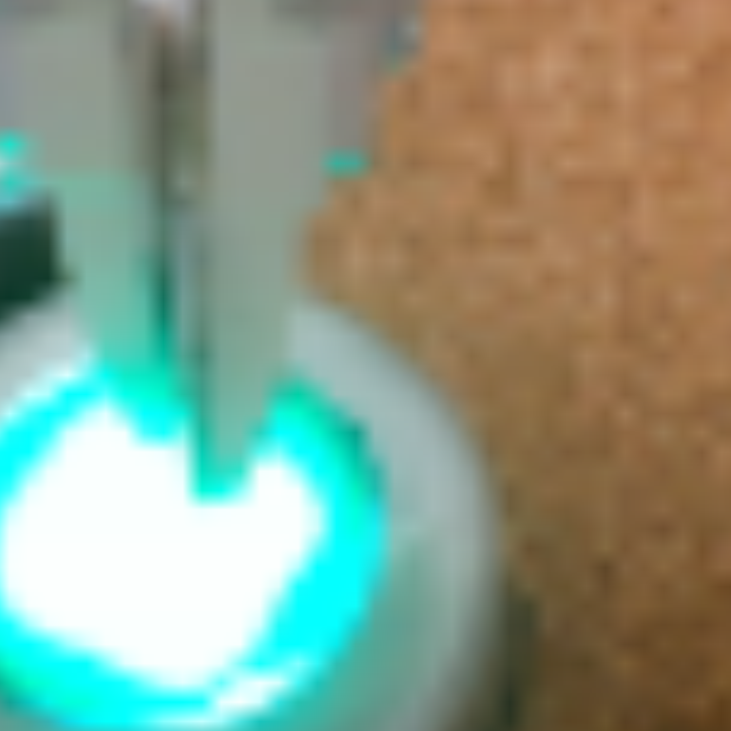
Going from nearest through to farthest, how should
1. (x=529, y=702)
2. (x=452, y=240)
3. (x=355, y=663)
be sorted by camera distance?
(x=355, y=663) < (x=529, y=702) < (x=452, y=240)

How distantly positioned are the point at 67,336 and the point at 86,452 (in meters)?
0.016

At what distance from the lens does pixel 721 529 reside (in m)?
0.239

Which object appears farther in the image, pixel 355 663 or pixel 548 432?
pixel 548 432

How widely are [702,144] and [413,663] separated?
0.329ft

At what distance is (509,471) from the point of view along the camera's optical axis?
9.58 inches

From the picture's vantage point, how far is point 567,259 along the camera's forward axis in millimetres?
259

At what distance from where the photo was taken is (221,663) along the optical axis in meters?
0.190

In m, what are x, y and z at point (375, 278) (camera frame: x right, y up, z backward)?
(0.001, 0.011, -0.258)

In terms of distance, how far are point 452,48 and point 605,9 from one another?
2.2 centimetres

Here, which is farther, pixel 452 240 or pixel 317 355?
pixel 452 240

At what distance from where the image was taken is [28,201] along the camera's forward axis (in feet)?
0.740

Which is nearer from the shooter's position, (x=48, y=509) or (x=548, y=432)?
(x=48, y=509)

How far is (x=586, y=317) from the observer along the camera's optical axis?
254 mm

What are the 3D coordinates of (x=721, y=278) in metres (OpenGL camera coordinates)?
(0.044, 0.011, -0.256)

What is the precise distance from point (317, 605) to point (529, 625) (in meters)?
0.040

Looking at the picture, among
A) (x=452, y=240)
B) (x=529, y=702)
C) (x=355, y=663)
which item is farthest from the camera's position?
(x=452, y=240)

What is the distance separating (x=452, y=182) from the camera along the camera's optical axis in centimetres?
26.5

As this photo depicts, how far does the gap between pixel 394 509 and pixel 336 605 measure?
13 mm

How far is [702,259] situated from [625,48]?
0.035m

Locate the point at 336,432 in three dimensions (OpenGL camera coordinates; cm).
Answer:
(-0.3, -0.7, -20.4)

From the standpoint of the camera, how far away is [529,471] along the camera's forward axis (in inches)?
9.57

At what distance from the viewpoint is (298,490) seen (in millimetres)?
199
